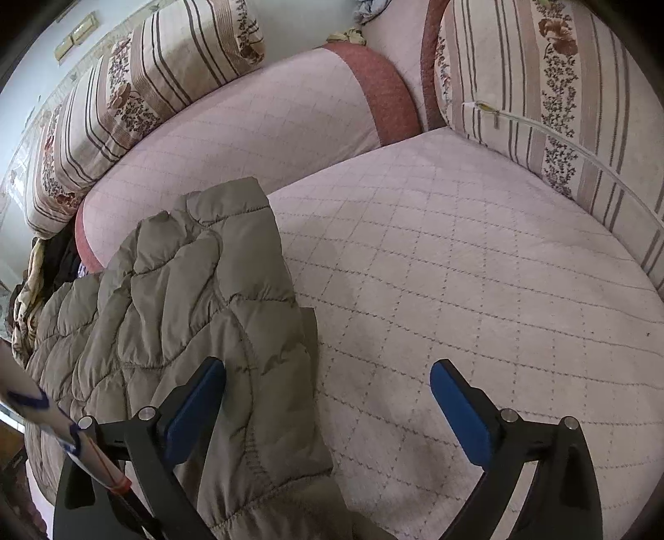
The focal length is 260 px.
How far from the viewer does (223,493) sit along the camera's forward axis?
8.7cm

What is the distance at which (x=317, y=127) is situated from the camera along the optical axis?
363 millimetres

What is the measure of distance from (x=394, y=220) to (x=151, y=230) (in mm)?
249

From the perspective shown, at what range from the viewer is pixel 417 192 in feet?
0.941

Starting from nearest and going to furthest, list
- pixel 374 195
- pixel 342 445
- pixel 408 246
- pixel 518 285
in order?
1. pixel 342 445
2. pixel 518 285
3. pixel 408 246
4. pixel 374 195

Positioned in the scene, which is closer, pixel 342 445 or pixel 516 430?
pixel 516 430

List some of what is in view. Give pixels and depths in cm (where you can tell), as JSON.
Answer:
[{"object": "pink bolster", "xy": [270, 121], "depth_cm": 34.6}, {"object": "jacket", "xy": [187, 299]}, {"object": "seat", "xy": [477, 270], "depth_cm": 19.8}]

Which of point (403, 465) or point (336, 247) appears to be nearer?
point (403, 465)

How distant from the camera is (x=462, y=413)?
75 millimetres

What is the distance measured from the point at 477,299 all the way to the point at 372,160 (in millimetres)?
291

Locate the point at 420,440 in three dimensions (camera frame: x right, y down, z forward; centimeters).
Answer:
(5.9, 10.0, 13.5)

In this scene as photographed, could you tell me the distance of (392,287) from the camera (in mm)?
216

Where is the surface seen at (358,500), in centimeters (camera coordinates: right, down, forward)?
(2.0, 13.8, 12.0)

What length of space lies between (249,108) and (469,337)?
0.443 m

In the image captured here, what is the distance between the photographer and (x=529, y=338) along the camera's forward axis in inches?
5.76

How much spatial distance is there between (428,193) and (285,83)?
307mm

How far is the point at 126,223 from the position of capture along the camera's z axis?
1.218 feet

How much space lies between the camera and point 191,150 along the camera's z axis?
1.135 feet
